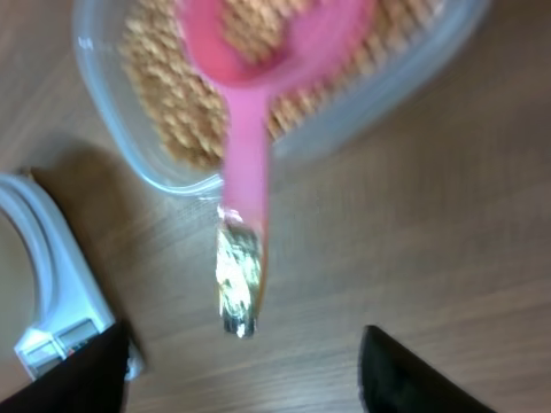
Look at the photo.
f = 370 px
Operator: what is distance of the pink spoon located at column 250, row 69 to the camera
1: 104 mm
2: 154 mm
Robot: 2
Operator: How far back is pixel column 85, row 221 relative to pixel column 341, row 266, as seen by the camera?
1: 90 mm
2: 43 mm
3: 63 mm
Robot: 1
Operator: need distance pixel column 85, row 221 to the pink spoon located at column 250, row 69
1: 315 mm
2: 225 mm
Robot: 2
Operator: how much further back is pixel column 150, row 278 compared to pixel column 175, row 117
1: 67 mm
2: 104 mm
3: 254 mm
4: 163 mm
Robot: 2
Operator: Camera-wise, pixel column 517, row 296 or pixel column 150, row 330, which is closer?
1: pixel column 517, row 296
2: pixel column 150, row 330
Robot: 1
